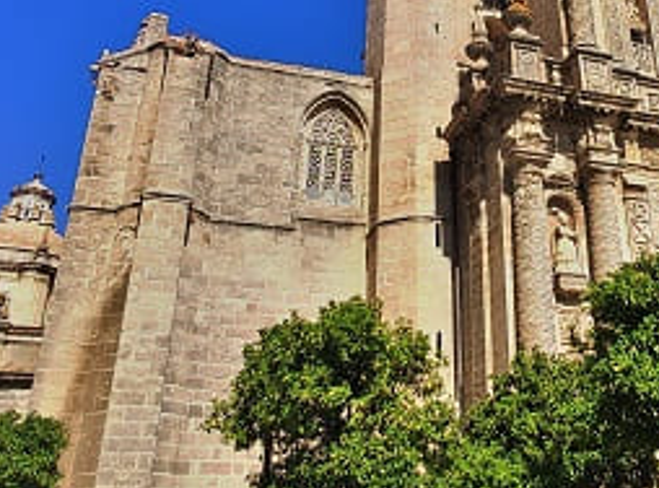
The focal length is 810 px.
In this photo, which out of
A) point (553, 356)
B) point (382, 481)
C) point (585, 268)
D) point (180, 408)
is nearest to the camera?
point (382, 481)

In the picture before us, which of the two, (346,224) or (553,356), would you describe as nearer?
(553,356)

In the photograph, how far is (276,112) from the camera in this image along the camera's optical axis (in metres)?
21.8

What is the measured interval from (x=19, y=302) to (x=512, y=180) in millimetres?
27585

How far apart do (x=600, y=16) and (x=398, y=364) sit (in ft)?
37.0

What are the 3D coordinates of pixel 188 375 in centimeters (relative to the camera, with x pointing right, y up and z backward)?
(-285, -266, -1881)

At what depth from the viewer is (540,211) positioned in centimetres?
1544

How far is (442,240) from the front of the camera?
1950 cm

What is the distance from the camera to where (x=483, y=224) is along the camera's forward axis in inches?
670

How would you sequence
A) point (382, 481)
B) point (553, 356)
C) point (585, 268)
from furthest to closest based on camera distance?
point (585, 268) > point (553, 356) > point (382, 481)

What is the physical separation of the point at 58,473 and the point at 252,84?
32.9 feet

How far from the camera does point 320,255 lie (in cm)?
2058

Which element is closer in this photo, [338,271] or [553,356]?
[553,356]

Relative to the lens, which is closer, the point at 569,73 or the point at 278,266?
the point at 569,73

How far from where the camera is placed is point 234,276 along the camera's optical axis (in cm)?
1989

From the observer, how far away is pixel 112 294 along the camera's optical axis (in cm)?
1949

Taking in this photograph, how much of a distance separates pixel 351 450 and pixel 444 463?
157 centimetres

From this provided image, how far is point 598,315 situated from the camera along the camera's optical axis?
11452 mm

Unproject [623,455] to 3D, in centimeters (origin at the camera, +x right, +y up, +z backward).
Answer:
(400, -285, -1102)

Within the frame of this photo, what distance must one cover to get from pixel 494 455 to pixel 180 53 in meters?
13.4

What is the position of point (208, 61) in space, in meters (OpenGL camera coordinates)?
(-3.02, 4.73, -21.27)

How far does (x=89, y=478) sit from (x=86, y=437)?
40.0 inches

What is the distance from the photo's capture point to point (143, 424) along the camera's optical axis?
1752 centimetres
